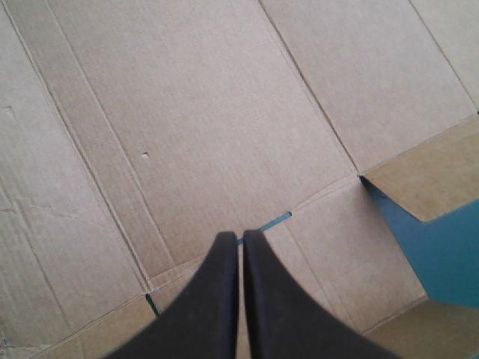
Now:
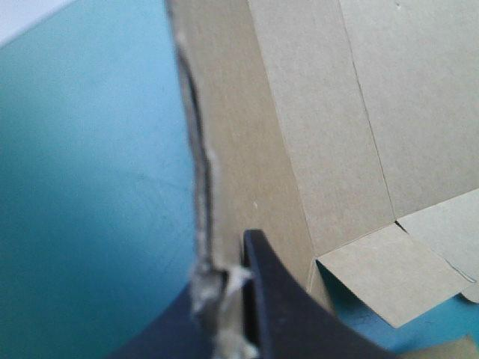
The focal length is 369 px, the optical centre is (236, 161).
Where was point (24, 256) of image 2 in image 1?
out of view
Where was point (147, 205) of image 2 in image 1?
out of view
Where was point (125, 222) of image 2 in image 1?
out of view
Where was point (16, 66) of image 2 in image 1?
out of view
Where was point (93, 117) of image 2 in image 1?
out of view
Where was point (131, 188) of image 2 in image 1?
out of view
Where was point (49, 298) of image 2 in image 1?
out of view
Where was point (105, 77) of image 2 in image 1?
out of view
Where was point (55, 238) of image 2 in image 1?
out of view
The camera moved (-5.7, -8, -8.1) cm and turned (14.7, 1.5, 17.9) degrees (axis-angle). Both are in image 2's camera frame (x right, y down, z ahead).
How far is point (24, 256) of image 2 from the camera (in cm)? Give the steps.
Same point in image 1: out of view, so can't triangulate
Estimated depth: about 38.1 cm
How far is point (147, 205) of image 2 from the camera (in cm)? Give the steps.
Same point in image 1: out of view, so can't triangulate
Estimated depth: about 39.9 cm
